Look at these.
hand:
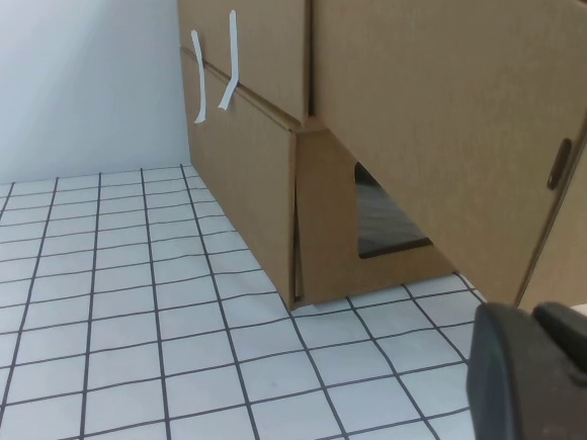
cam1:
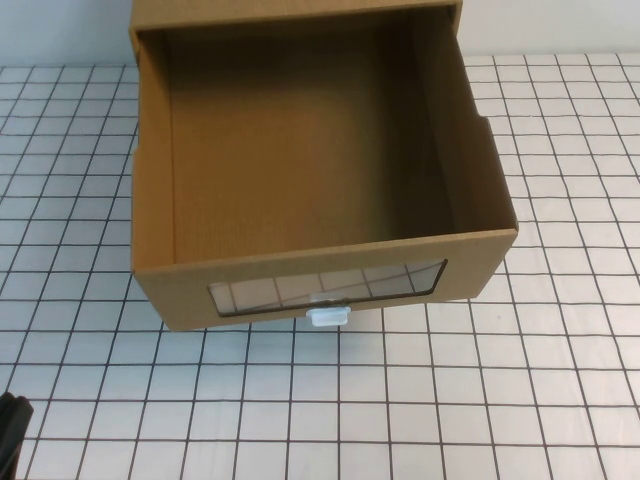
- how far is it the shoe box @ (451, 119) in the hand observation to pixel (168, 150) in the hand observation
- Roughly 519 millimeters
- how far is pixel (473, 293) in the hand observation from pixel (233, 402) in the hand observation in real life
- Roughly 210 millimeters
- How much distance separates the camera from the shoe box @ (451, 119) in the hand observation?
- Roughly 254 millimeters
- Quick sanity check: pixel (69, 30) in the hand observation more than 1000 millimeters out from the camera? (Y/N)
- N
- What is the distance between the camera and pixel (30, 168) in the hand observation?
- Roughly 694 millimeters
